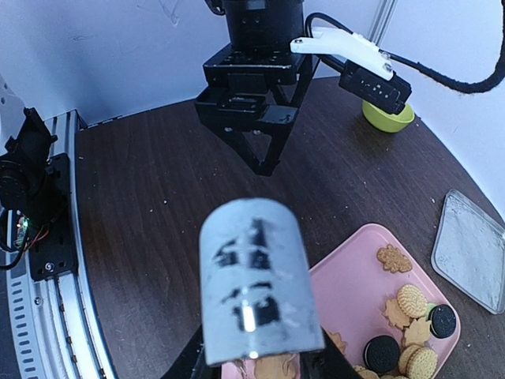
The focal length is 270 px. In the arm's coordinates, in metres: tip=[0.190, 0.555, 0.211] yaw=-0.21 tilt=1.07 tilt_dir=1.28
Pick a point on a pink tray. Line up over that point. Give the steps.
Pink tray: pixel (353, 287)
Spot straight below the gripper: (260, 330)
Gap right in the image ≈ 0.139 m
Gap up in the image ≈ 0.071 m
Image right, in the arm's axes = (cos(yaw), sin(yaw)) = (cos(-0.21), sin(-0.21)) = (0.978, -0.208)
Image up, in the arm's axes = (-sin(yaw), cos(yaw)) = (0.208, 0.978)
Move = gap right × image right + gap up × image up = 0.139 × (0.978, -0.208) + 0.071 × (0.208, 0.978) = (0.151, 0.041) m
New position = tip + move = (0.190, 0.555) + (0.151, 0.041) = (0.341, 0.596) m
Distance to move = √(0.151² + 0.041²) = 0.156 m
Lined up before moving (within 0.02 m)? 0.156 ≥ 0.02, so no
